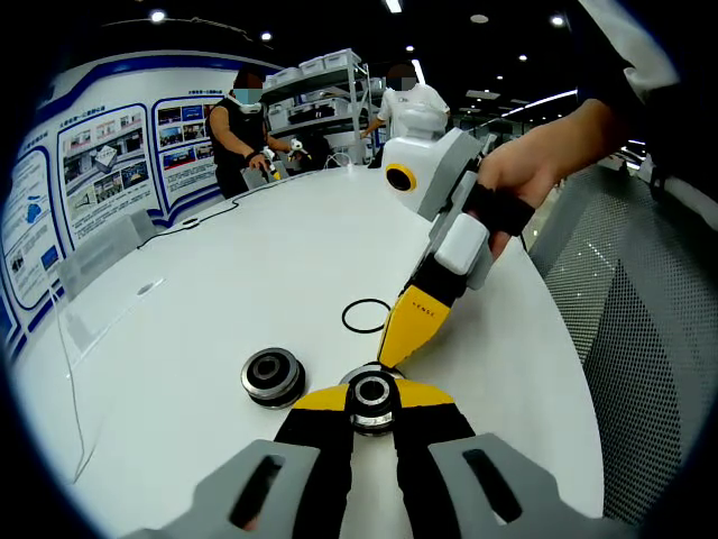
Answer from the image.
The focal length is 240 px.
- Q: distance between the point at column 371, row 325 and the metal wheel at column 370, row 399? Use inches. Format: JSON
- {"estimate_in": 3.2}
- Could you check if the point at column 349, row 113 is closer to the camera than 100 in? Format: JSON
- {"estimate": true}
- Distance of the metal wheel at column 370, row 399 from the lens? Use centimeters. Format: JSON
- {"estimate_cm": 11.6}
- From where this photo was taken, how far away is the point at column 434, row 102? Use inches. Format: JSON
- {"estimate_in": 59.8}
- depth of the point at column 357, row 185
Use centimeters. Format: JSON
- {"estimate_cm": 74.7}
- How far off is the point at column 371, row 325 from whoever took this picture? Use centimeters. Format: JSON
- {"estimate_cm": 19.4}
